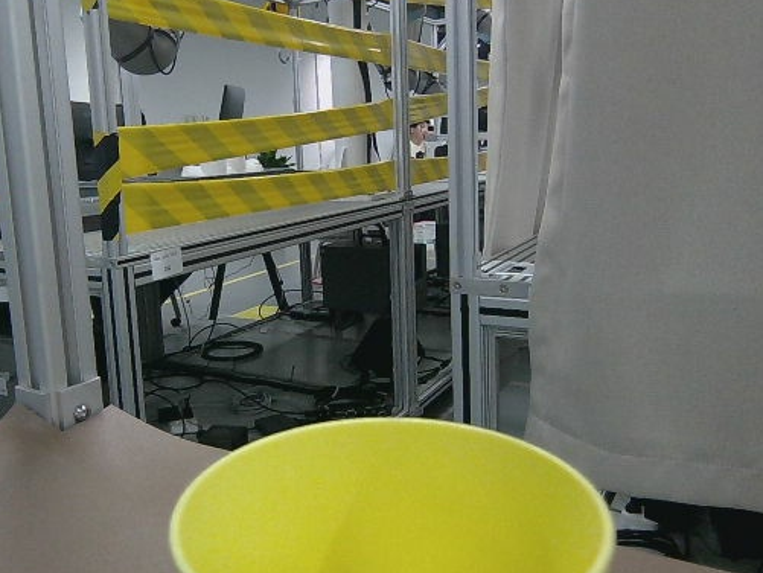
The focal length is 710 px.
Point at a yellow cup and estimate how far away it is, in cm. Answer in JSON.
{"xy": [389, 521], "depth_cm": 14.8}
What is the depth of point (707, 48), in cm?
74.1
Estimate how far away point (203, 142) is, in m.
1.424
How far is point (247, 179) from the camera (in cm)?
155.8
